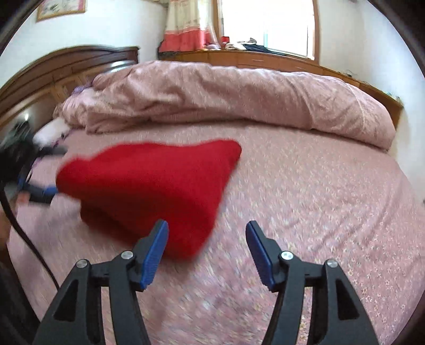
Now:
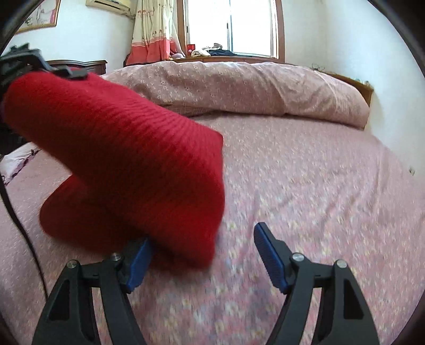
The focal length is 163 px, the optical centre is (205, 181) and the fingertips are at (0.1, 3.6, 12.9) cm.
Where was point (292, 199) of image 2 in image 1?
[297, 223]
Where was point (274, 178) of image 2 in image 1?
[287, 200]
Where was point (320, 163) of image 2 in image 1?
[333, 190]
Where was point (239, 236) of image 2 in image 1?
[246, 249]
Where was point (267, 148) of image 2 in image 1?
[288, 167]
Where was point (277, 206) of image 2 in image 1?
[283, 228]
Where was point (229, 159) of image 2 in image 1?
[252, 175]
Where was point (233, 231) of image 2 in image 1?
[243, 245]
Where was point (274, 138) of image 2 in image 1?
[296, 157]
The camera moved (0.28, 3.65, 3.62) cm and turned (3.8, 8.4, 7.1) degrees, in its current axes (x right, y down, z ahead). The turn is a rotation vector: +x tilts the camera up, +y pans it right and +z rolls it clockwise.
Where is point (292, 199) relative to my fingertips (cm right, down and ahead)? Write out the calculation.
In image 1: (297, 223)
Lens distortion: too large to triangulate
Depth by eye: about 17.3 cm
Right of the camera: about 10.3 cm
Down from the camera: about 2.1 cm
Offset = (right, down, depth) - fingertips = (10.3, 2.1, 17.3) - (0.1, 3.6, 12.9) = (10.2, -1.5, 4.4) cm
Between the fingers? no
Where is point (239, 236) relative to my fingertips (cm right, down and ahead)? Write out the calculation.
In image 1: (246, 249)
Lens distortion: too large to triangulate
Depth by eye: about 14.4 cm
Right of the camera: about 3.2 cm
Down from the camera: about 5.2 cm
Offset = (right, down, depth) - fingertips = (3.2, 5.2, 14.4) - (0.1, 3.6, 12.9) = (3.1, 1.6, 1.5) cm
Between the fingers? no
